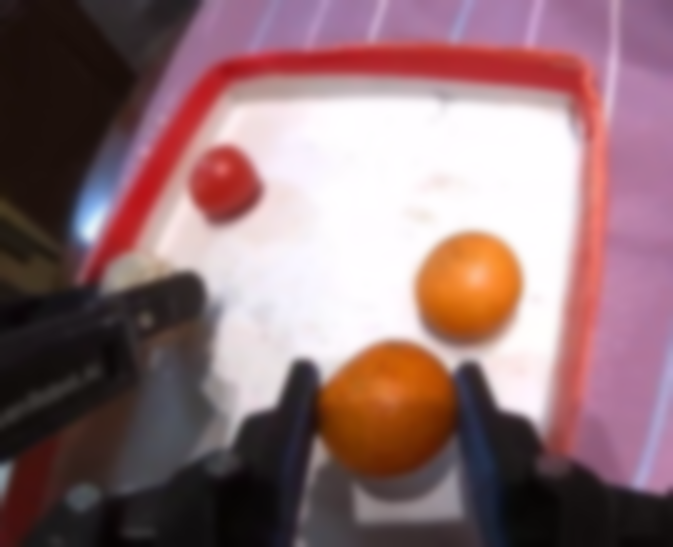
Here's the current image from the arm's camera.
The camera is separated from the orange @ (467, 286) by 134 millimeters.
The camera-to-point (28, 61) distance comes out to 784 millimeters.
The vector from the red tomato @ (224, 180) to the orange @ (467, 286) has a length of 120 millimeters.
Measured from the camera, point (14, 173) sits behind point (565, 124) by 734 millimeters.
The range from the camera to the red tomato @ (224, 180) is 202 millimeters.
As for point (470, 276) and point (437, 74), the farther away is point (437, 74).
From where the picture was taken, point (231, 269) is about 206 millimeters away.
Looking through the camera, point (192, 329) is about 199 millimeters away.
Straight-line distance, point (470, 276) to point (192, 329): 123 millimeters.
